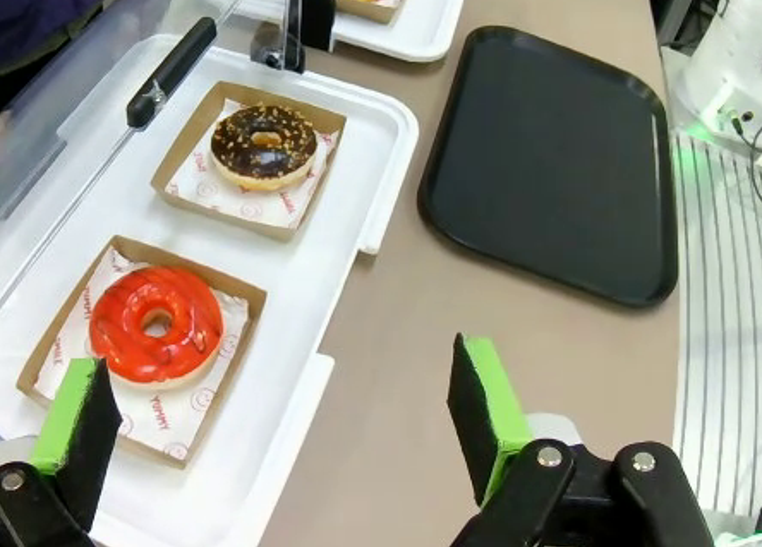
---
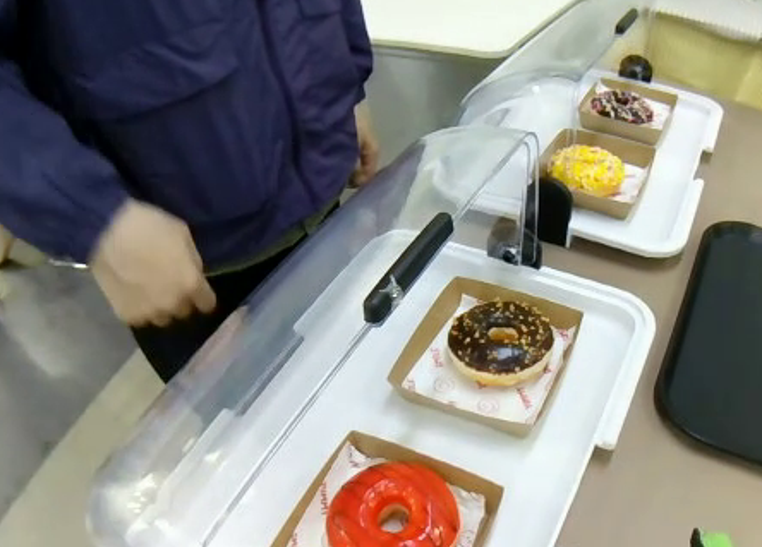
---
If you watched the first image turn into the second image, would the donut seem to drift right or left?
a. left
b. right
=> b
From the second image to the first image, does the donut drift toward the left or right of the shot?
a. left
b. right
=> a
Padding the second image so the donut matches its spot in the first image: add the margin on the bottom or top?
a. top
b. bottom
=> b
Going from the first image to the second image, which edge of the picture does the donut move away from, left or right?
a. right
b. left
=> b
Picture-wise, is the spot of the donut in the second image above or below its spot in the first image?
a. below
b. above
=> a
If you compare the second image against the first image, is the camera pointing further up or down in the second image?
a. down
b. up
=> b
